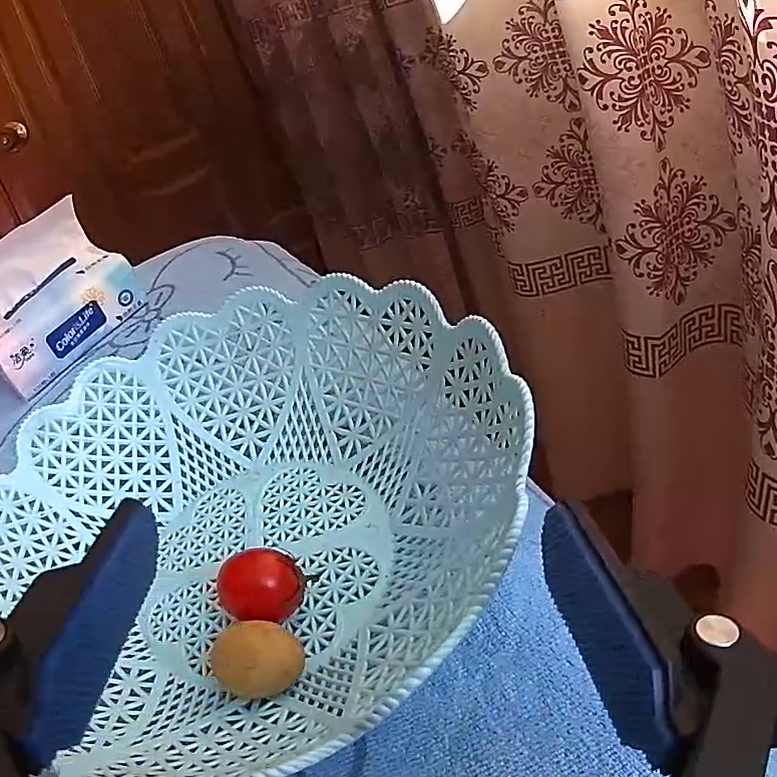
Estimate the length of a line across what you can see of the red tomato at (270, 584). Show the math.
Physical span ~ 2.8 cm
Edge pixels: (216, 581), (303, 586)
Span in pixels = sqrt((303 - 216)**2 + (586 - 581)**2) = 87 px
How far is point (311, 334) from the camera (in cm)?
26.7
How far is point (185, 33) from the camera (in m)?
1.21
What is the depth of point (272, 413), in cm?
27.1
